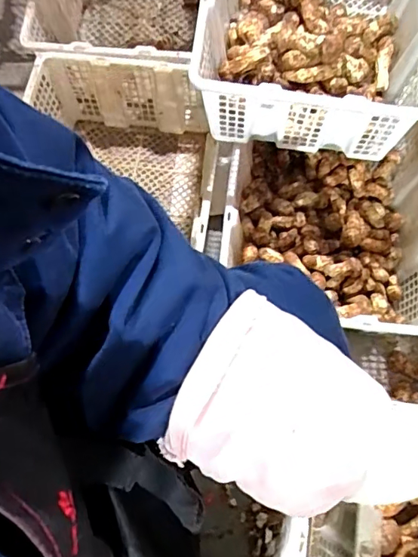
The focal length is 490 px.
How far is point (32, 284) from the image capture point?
0.229m

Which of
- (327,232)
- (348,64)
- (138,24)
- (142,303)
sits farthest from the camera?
(138,24)

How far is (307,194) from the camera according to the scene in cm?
89.3

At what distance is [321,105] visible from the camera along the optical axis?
2.243ft

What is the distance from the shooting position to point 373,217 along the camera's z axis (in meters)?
0.876

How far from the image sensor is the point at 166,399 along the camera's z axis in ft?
1.019

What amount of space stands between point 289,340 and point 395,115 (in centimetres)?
49.8

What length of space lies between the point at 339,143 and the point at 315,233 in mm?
158

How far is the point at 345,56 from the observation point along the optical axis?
79.5 cm

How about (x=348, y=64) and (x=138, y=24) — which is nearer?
(x=348, y=64)

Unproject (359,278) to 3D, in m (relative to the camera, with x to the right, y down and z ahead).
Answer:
(0.260, 0.001, 0.829)

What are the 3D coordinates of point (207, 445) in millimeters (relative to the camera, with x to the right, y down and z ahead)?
(0, 106, 309)

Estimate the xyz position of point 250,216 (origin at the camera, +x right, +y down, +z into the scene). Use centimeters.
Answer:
(7.6, -11.3, 89.6)

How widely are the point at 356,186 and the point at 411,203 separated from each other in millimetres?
106

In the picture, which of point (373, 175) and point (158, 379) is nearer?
point (158, 379)

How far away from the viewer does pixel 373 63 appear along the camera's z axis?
825 mm

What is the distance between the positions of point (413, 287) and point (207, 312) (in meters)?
0.643

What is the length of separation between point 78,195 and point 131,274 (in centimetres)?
13.6

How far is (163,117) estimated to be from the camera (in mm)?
1008

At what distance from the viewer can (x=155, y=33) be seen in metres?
1.118

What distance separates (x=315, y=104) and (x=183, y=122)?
397 mm

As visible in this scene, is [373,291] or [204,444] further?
[373,291]

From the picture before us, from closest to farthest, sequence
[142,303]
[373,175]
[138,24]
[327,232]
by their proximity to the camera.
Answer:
[142,303] < [327,232] < [373,175] < [138,24]
